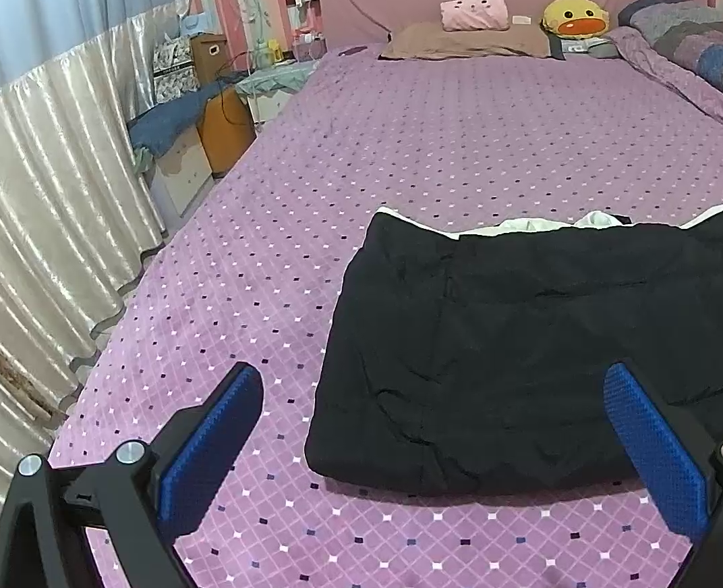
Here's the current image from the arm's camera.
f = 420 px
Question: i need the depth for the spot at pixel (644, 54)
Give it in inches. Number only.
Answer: 45.0

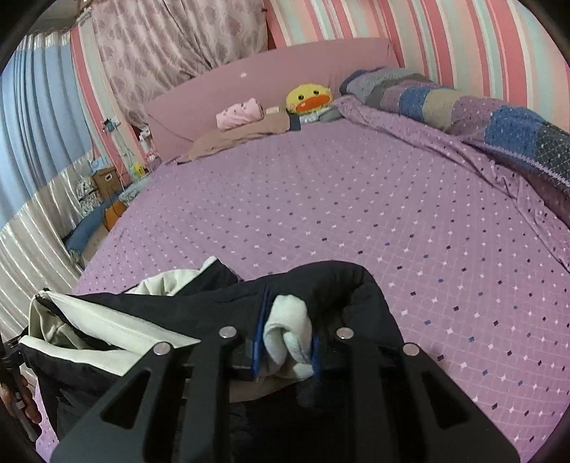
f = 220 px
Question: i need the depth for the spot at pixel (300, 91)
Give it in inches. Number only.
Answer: 47.1

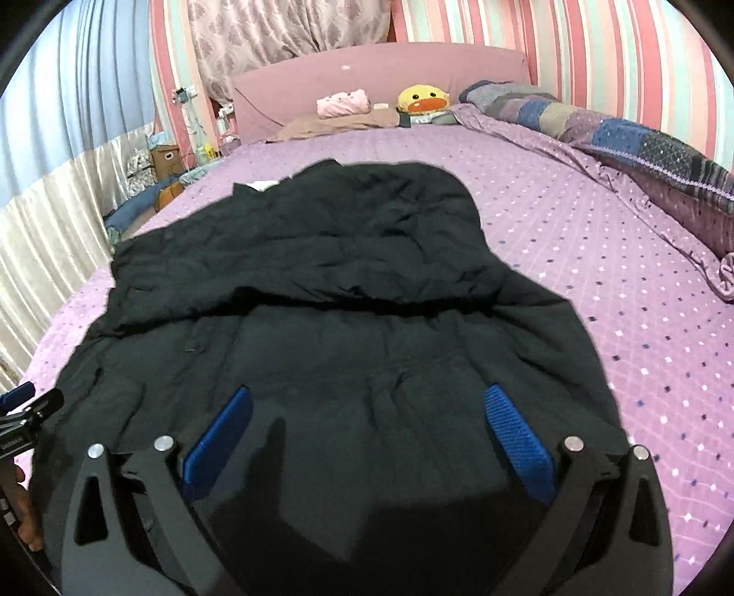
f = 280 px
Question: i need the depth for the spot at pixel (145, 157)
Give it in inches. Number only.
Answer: 52.3

